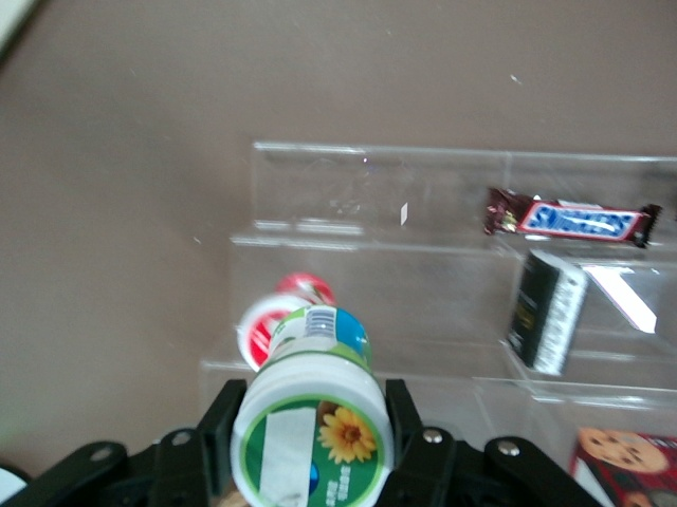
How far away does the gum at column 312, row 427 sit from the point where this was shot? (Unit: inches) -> 4.9 inches
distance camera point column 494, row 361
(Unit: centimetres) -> 41.8 centimetres
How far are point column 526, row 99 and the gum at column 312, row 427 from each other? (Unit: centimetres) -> 36.8 centimetres
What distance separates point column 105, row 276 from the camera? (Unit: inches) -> 17.3 inches
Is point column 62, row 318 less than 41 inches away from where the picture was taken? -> Yes
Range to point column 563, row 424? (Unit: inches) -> 10.7 inches
